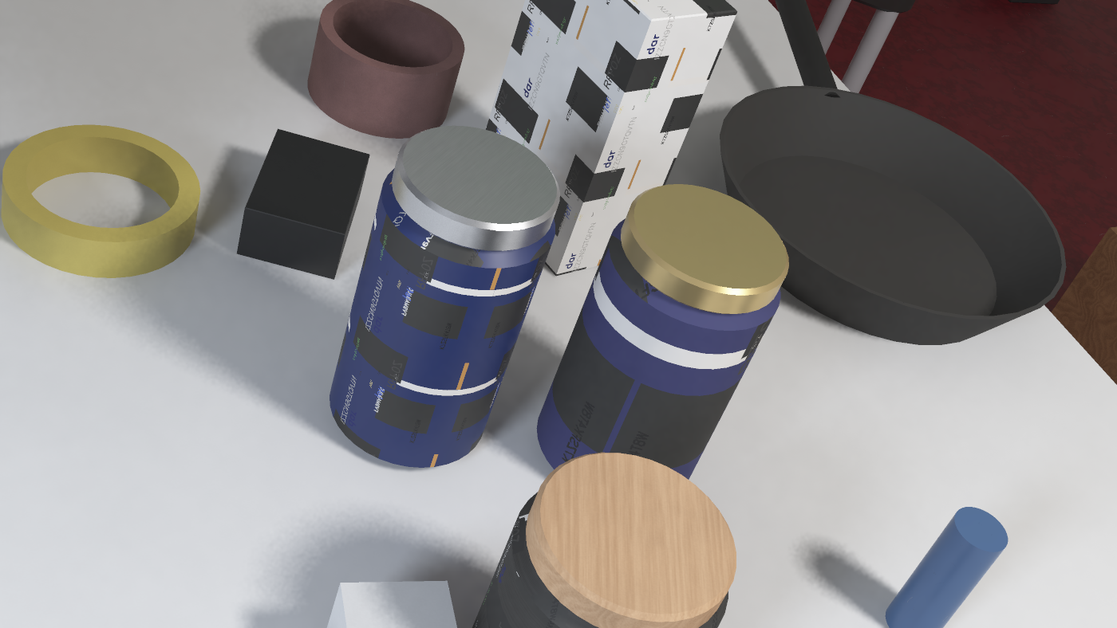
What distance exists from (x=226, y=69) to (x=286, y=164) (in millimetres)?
142

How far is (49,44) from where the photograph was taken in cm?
83.5

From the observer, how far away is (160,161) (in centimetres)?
74.8

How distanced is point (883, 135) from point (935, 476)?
313 millimetres

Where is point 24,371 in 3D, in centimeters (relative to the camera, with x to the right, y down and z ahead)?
(-24.7, 2.7, 64.2)

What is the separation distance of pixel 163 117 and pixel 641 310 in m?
0.36

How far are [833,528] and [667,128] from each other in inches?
9.28

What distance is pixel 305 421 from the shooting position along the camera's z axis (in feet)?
2.19

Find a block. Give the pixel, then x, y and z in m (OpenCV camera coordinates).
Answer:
(303,204), at (-0.136, -0.059, 0.739)

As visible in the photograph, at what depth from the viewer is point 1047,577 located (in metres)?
0.74

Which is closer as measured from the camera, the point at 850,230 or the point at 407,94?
the point at 407,94

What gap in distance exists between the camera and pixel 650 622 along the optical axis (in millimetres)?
494

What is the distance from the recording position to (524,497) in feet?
2.21

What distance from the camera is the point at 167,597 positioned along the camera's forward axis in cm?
57.4

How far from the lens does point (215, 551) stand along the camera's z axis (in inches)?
23.53

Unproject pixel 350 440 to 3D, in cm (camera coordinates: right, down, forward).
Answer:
(-9.9, 6.0, 65.9)

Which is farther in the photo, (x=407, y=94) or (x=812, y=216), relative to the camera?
(x=812, y=216)

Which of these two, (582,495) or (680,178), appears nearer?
(582,495)
